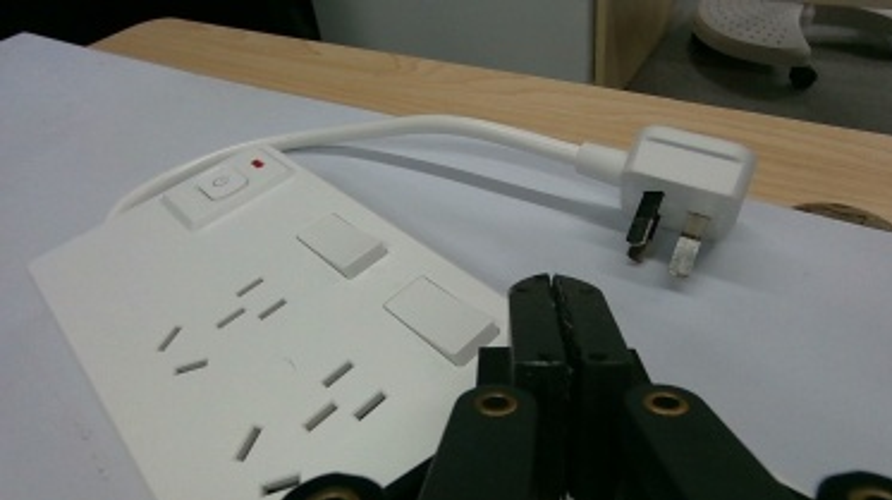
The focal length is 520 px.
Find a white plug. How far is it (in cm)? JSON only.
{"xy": [680, 175], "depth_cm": 14.8}
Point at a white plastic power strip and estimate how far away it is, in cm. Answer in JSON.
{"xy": [276, 331], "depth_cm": 13.1}
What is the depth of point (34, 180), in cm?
24.5
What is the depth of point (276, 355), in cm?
12.6
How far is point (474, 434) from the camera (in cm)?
6.4
